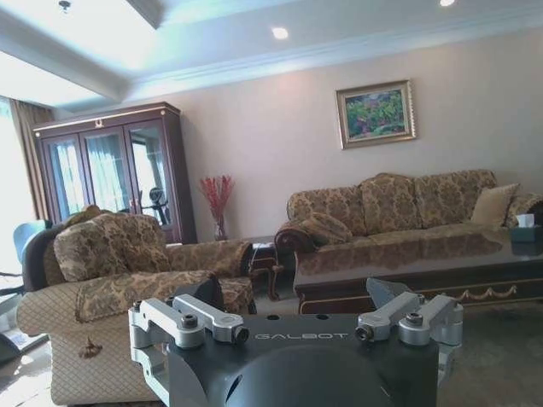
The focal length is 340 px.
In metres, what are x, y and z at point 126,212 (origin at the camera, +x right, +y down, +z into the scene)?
(-1.513, 0.091, 3.510)

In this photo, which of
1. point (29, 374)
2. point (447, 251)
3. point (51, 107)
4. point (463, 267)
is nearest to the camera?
point (463, 267)

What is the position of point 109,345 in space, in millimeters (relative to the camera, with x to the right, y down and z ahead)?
(-773, 678, 1588)

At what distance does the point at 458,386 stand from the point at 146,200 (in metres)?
3.081

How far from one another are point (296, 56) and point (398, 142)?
142.0 centimetres

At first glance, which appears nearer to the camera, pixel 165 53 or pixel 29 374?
pixel 29 374

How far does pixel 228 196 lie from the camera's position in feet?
12.203

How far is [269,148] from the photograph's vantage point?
12.137ft

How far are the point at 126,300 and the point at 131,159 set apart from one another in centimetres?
237.3

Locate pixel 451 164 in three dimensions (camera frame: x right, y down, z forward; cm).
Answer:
(187.0, -40.8, 347.6)

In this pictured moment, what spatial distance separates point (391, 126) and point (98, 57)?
9.736 feet

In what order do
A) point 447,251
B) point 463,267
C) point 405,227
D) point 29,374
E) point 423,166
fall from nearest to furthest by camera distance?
point 463,267 < point 447,251 < point 29,374 < point 405,227 < point 423,166

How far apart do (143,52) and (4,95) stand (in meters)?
1.473

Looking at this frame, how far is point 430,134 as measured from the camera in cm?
349.3

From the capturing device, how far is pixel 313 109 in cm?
362.8

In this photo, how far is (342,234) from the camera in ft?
9.471

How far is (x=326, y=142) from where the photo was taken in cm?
362.5

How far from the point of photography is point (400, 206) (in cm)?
326.3

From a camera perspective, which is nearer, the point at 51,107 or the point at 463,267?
the point at 463,267

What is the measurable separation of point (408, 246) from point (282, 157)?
1.839 m

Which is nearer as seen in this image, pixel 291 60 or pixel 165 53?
pixel 165 53

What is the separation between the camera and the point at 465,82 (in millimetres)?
3432

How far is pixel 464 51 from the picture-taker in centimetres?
342.2
